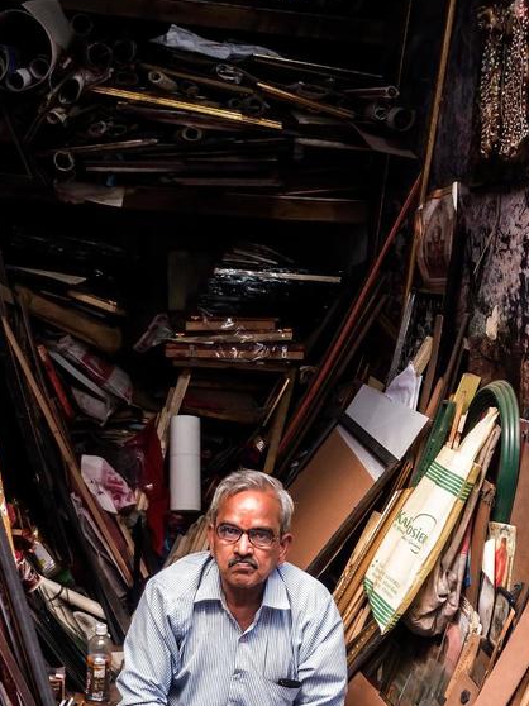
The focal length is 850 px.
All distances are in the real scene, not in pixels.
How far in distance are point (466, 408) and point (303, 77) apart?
1.90m

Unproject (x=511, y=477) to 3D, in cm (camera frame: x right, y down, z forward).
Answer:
(82, 42, 284)

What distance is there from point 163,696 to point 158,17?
3.06 m

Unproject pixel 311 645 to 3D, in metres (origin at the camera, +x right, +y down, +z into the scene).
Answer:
(0.15, 0.95, 2.71)

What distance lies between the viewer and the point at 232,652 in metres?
2.66

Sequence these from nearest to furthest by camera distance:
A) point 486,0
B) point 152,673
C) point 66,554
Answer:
point 152,673, point 486,0, point 66,554

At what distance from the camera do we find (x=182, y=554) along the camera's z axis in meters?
4.23

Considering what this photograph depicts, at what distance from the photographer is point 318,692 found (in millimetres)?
2665

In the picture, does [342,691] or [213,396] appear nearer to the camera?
[342,691]

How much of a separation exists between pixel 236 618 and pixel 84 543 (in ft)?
5.03

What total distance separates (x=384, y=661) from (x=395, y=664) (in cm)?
6

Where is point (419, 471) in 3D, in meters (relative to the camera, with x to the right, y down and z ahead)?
(0.60, 0.46, 3.31)

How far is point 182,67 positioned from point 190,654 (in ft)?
8.94

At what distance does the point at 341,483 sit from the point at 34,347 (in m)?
1.75

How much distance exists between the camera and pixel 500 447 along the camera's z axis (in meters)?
2.92

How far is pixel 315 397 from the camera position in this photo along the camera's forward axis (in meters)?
4.37

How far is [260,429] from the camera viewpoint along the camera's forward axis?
460cm

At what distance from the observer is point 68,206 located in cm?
490

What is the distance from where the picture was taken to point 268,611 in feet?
8.91

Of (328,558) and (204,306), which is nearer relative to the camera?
(328,558)

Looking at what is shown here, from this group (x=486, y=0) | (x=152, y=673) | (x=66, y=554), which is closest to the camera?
(x=152, y=673)

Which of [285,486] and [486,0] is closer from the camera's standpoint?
[486,0]

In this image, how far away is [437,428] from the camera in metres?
3.29
